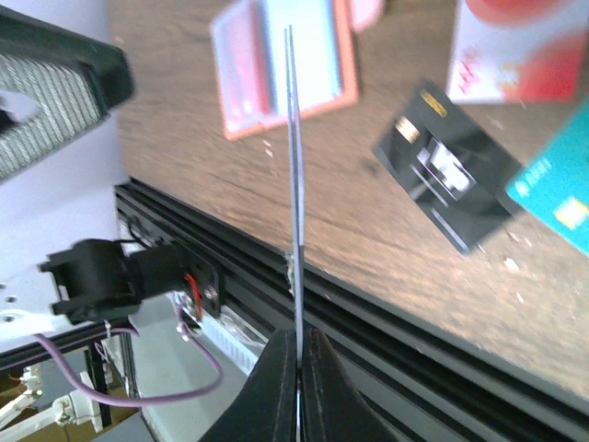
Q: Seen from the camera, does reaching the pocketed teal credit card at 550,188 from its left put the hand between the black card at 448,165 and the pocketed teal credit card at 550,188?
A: yes
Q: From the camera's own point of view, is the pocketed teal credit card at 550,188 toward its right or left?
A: right
